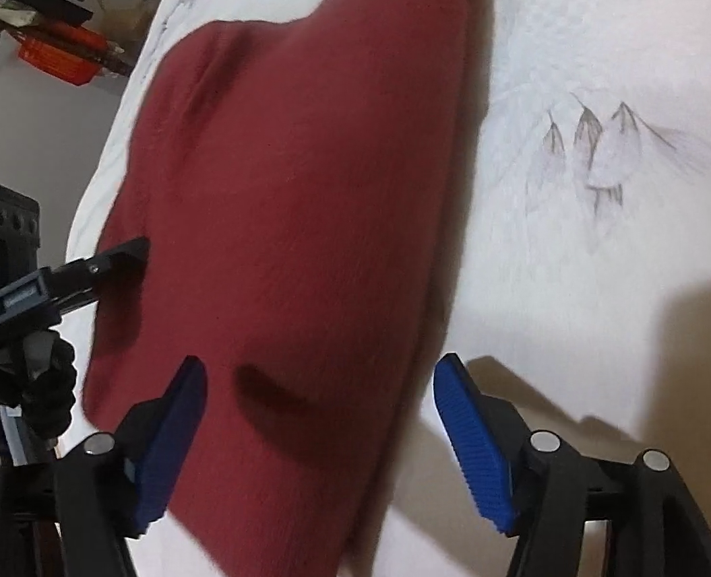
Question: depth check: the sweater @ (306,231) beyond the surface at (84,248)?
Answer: no

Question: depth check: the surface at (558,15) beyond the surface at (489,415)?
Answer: yes

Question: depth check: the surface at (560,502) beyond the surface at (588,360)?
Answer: no

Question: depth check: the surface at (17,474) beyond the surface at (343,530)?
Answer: no

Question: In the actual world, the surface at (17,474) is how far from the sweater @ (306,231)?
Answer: 4.3 in

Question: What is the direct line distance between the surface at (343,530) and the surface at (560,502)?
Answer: 3.8 in

